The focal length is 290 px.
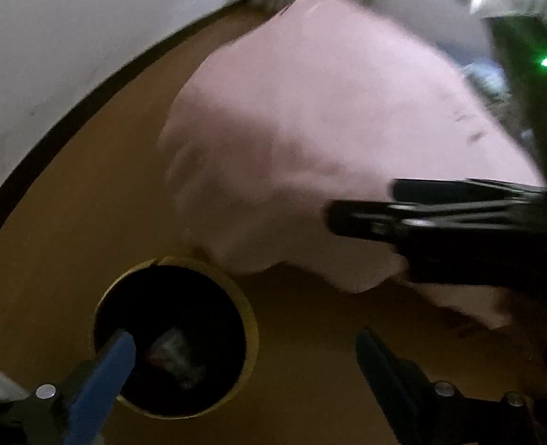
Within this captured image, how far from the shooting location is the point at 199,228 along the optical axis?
0.487 m

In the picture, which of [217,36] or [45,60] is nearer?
[45,60]

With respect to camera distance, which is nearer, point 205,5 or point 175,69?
point 175,69

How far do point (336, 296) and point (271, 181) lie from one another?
1.452 ft

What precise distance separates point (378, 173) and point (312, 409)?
508 millimetres

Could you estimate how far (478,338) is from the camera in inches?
30.47

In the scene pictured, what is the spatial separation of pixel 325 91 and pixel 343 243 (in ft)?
0.956

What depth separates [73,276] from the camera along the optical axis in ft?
1.845

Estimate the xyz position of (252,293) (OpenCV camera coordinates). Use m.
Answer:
(-0.048, 0.164, 0.652)

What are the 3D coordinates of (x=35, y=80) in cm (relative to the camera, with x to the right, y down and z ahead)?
(-63.5, -42.4, 52.3)

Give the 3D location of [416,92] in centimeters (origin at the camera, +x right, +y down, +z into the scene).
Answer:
(43.8, -39.7, 73.1)

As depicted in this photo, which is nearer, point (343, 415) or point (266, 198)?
point (266, 198)

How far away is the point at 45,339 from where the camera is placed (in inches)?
17.98

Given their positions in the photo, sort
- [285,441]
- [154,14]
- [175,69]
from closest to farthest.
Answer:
[285,441] → [154,14] → [175,69]

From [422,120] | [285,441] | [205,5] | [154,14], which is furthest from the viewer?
[205,5]

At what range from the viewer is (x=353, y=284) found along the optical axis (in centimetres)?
49.1

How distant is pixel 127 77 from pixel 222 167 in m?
0.984

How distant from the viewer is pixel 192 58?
126.1 cm

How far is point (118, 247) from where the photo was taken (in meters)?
0.639

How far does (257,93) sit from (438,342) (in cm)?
82.1

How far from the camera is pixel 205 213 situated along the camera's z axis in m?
0.452

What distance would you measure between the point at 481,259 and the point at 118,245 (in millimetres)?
725

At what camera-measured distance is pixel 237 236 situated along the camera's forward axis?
446 millimetres
